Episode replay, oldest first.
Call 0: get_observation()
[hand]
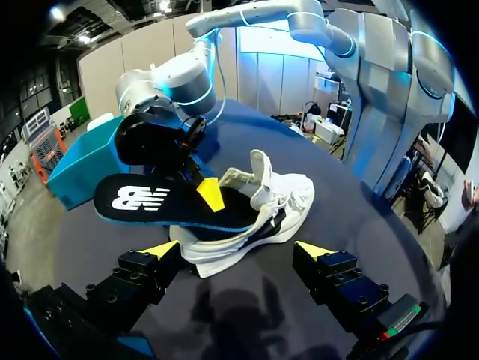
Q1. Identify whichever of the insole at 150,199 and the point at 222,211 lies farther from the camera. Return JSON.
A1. {"estimate": "point at 222,211"}

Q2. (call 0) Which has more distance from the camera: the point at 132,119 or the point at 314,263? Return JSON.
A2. {"estimate": "point at 132,119"}

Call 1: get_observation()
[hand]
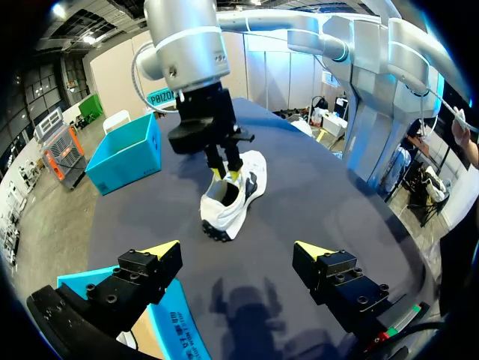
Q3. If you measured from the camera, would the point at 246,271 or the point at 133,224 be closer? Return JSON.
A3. {"estimate": "point at 246,271"}

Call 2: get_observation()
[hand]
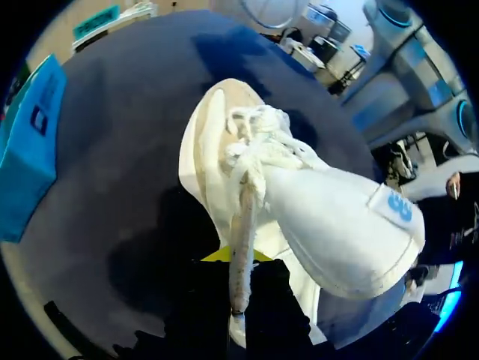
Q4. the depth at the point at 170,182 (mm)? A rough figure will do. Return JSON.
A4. {"estimate_mm": 186}

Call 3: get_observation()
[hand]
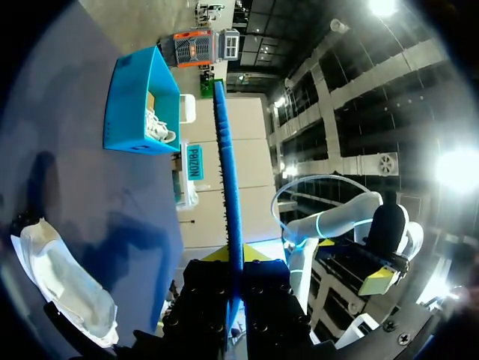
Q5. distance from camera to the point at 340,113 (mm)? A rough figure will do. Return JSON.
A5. {"estimate_mm": 3735}

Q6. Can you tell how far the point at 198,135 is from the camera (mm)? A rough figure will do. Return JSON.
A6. {"estimate_mm": 2399}

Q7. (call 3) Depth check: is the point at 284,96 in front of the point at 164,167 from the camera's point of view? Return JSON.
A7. {"estimate": false}

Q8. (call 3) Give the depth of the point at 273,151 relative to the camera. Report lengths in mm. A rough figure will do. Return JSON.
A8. {"estimate_mm": 7411}

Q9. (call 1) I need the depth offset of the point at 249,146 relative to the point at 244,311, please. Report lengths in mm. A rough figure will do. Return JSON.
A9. {"estimate_mm": 377}

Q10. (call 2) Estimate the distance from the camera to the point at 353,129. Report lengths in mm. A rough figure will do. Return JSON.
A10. {"estimate_mm": 318}

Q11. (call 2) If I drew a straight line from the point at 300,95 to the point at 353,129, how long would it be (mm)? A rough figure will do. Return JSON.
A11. {"estimate_mm": 177}

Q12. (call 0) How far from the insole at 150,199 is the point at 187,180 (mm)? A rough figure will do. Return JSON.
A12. {"estimate_mm": 67}

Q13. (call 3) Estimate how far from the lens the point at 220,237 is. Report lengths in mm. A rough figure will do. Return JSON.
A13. {"estimate_mm": 2185}

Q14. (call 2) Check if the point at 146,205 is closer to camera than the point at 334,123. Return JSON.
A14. {"estimate": true}

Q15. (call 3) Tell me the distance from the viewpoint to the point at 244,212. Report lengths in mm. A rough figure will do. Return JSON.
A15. {"estimate_mm": 2284}

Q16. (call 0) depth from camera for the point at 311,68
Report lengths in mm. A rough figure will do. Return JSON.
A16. {"estimate_mm": 2098}

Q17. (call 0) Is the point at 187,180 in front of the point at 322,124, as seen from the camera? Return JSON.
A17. {"estimate": true}

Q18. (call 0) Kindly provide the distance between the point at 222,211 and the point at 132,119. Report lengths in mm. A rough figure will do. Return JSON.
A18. {"estimate_mm": 156}

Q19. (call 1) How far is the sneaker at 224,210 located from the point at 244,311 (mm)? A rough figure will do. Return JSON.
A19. {"estimate_mm": 211}

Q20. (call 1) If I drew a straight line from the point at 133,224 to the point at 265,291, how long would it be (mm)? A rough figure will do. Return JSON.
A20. {"estimate_mm": 400}

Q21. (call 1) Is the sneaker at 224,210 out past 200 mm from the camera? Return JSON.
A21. {"estimate": true}

